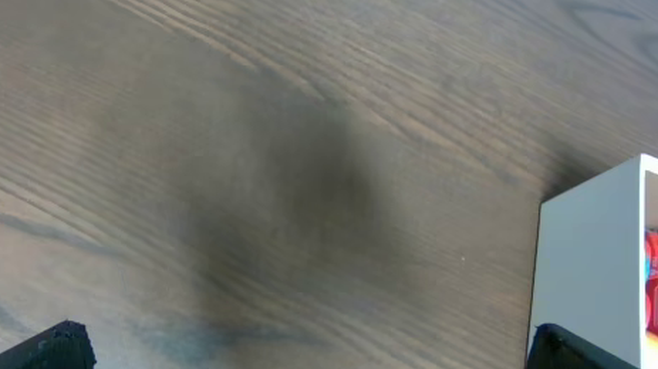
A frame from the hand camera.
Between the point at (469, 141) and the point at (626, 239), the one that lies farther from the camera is the point at (469, 141).
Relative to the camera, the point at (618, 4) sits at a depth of 53.2 centimeters.
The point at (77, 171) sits 31.4 centimeters from the camera.
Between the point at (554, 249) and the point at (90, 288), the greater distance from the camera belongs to the point at (554, 249).
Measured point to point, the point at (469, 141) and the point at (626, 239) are 15.2 centimeters apart.
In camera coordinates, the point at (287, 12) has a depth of 41.4 centimeters.
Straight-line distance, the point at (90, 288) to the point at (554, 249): 33.2 centimeters.
